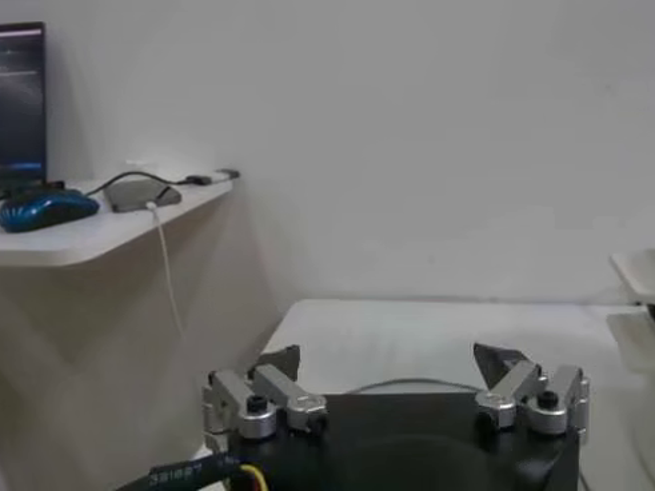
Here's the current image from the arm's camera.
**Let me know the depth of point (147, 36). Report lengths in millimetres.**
713

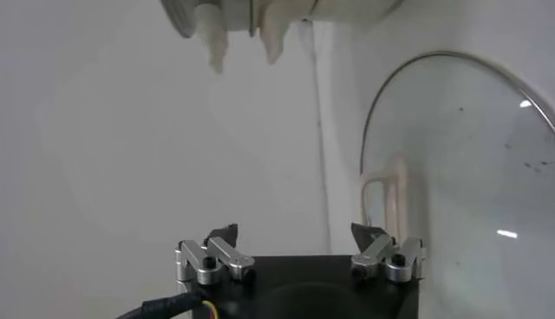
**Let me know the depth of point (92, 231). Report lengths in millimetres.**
608

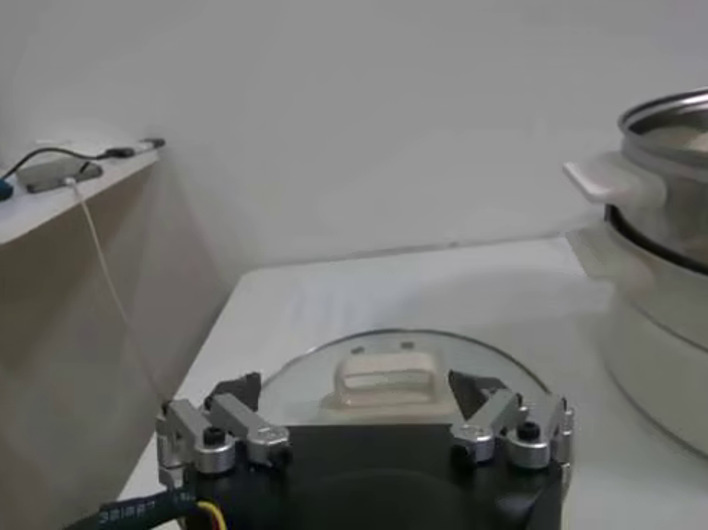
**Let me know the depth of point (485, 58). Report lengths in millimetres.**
633

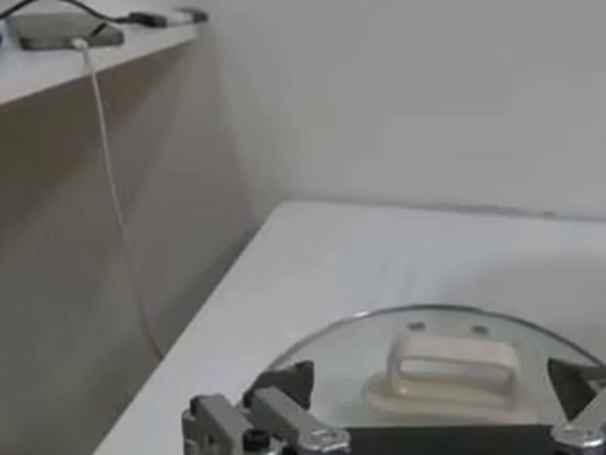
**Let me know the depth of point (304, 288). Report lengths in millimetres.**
572

